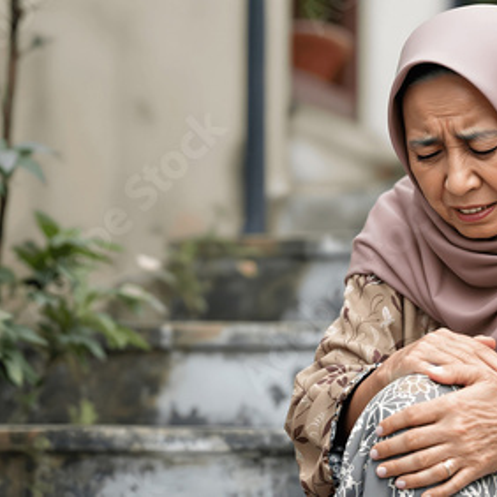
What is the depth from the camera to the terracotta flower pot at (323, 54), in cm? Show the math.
Edges: (323, 21), (323, 80)
Actual size across the view ≈ 26.9 cm
Apparent size = 80 − 21 = 59 px
Focal length ≈ 1120 px
Depth = focal length × actual size ÷ apparent size = 1120 × 26.9 ÷ 59 = 510.6 cm
